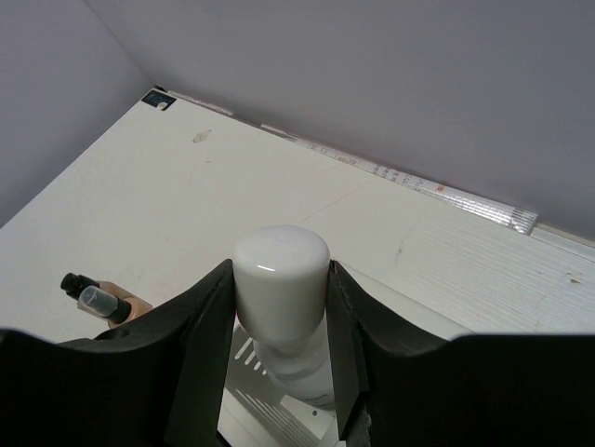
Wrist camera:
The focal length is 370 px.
### Length of the straight line joining point (36, 296) and point (154, 174)? Report lengths in cm.
About 24.0 centimetres

### What's the camera depth reading for point (36, 296)? Report lengths in cm.
About 51.1 centimetres

### What is the distance between the camera and point (530, 232)? Report lengths in cm.
About 31.3 centimetres

### depth from camera for point (68, 166)
Report lengths in cm.
About 70.6 centimetres

### What is the depth value of point (182, 46)? Report lengths in cm.
About 53.9 centimetres

### How much is the distance from point (477, 175) to point (68, 166)? Report lengths in cm.
About 72.3 centimetres

